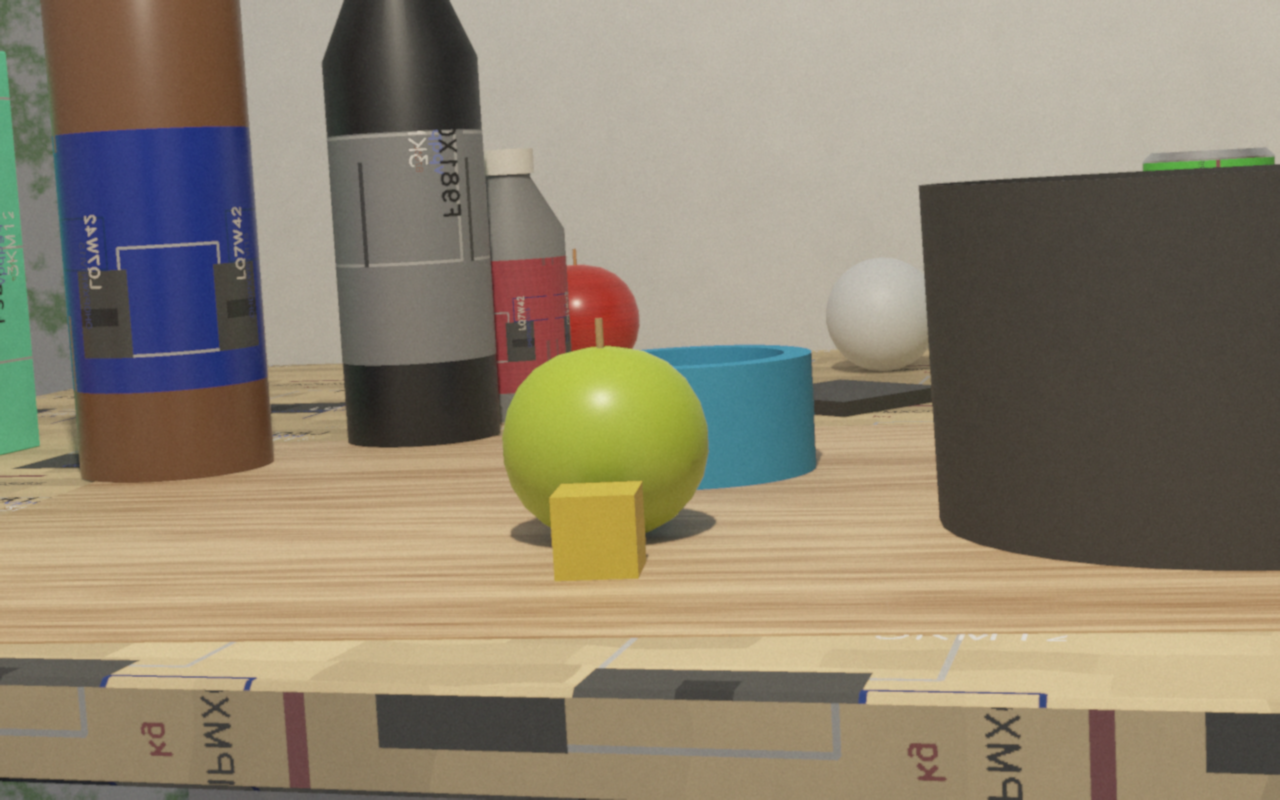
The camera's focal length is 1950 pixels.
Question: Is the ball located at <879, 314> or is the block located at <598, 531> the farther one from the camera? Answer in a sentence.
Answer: Of the ball located at <879, 314> and the block located at <598, 531>, the camera is farther from the ball.

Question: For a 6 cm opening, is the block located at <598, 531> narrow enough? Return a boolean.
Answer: True

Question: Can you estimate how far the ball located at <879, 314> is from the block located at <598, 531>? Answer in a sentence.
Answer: As the crow flies, the block located at <598, 531> to the ball located at <879, 314> is 56.9 cm.

